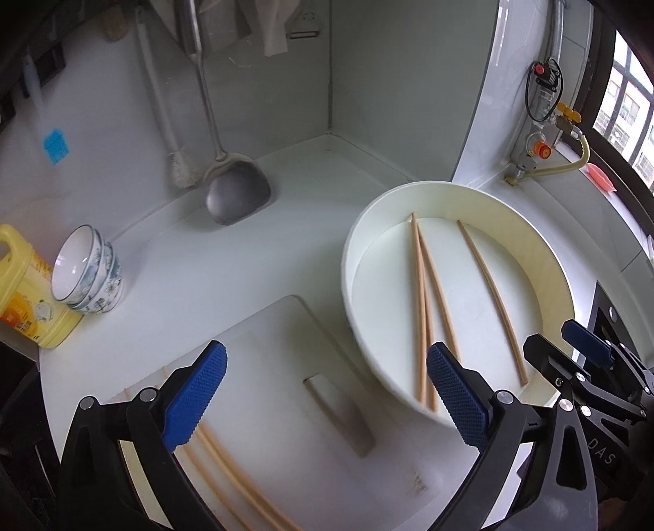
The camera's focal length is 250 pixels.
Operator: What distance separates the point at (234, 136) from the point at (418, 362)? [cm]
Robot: 39.3
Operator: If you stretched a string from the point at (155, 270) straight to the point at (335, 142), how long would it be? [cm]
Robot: 38.4
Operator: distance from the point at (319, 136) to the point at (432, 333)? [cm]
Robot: 39.3
